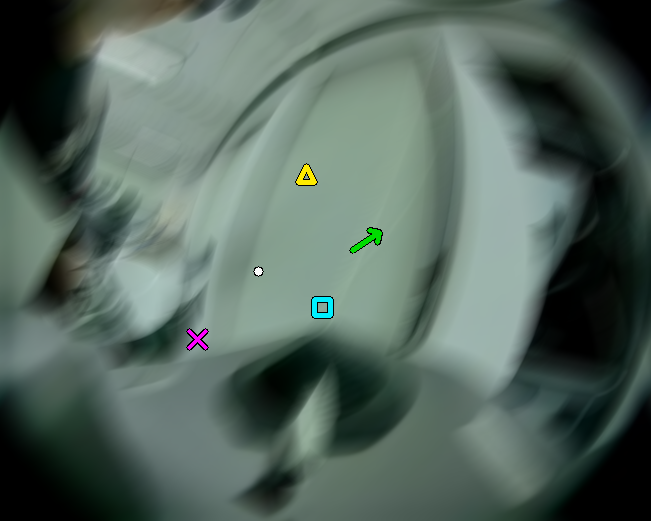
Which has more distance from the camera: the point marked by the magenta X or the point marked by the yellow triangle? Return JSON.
{"answer": "point marked by the magenta X"}
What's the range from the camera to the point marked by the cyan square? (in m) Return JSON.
{"answer_m": 0.373}
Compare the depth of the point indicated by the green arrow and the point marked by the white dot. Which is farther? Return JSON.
{"answer": "point marked by the white dot"}
